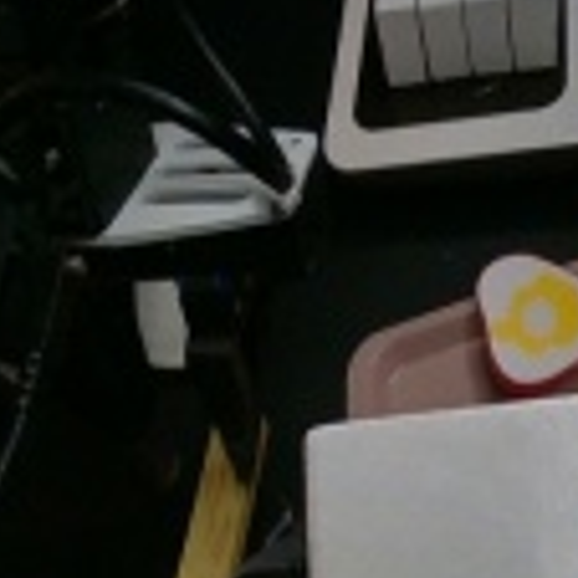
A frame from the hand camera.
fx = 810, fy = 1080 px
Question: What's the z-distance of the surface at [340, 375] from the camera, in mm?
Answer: 411 millimeters

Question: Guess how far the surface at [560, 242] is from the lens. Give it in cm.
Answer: 40.7 centimeters

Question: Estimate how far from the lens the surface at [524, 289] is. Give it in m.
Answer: 0.370 meters

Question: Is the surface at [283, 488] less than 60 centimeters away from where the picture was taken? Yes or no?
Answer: Yes

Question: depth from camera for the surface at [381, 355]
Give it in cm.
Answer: 39.6 centimeters

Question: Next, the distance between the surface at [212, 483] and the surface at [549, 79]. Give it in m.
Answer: 0.250 meters

